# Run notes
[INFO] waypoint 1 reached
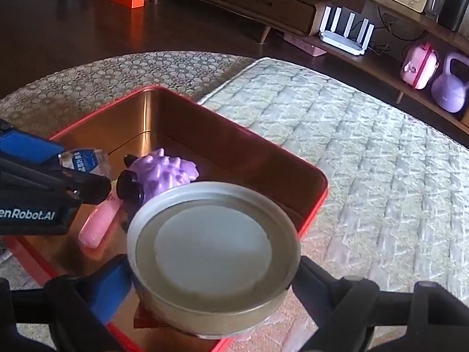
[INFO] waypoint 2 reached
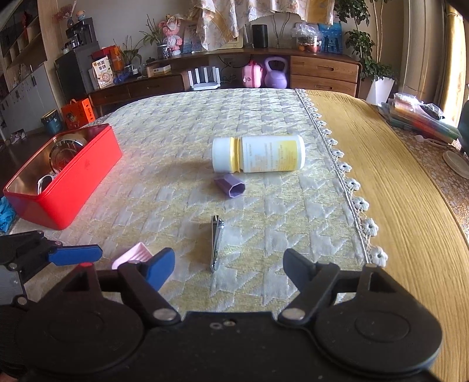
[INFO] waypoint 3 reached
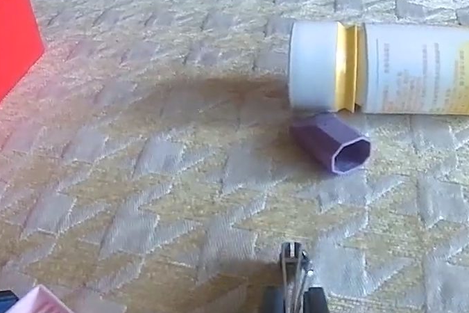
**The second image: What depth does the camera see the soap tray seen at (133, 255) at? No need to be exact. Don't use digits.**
nineteen centimetres

